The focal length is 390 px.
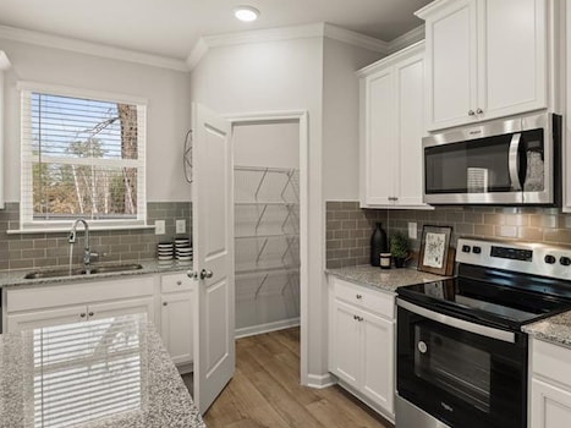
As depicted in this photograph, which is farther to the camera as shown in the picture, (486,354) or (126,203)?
(126,203)

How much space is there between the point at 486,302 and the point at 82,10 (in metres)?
3.18

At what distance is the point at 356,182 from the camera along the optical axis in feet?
9.88

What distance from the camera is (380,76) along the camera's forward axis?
2762 millimetres

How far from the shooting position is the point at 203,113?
2581 millimetres

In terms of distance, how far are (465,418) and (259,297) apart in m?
2.72

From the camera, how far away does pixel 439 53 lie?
215cm

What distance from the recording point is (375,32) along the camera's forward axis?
292 centimetres

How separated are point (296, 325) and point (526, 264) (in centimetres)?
285

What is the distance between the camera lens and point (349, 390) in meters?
2.76

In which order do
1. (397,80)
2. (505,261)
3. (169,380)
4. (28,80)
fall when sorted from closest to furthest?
(169,380) → (505,261) → (397,80) → (28,80)

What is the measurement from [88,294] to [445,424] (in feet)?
8.16

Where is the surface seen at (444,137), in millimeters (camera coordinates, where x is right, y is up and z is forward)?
(929, 446, 2146)

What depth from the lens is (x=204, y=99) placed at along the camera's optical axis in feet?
10.9

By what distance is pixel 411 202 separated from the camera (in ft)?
8.37

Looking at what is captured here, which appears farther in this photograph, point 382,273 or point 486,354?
point 382,273

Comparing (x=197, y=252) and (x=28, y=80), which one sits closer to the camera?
(x=197, y=252)

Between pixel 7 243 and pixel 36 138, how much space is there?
85cm

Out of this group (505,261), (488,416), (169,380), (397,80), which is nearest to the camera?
(169,380)

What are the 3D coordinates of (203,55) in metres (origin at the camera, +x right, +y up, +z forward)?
(-0.69, 1.36, 3.35)

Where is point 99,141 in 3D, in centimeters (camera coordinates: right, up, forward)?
(-160, 64, 354)

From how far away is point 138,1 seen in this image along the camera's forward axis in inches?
104

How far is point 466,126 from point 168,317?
8.45 ft
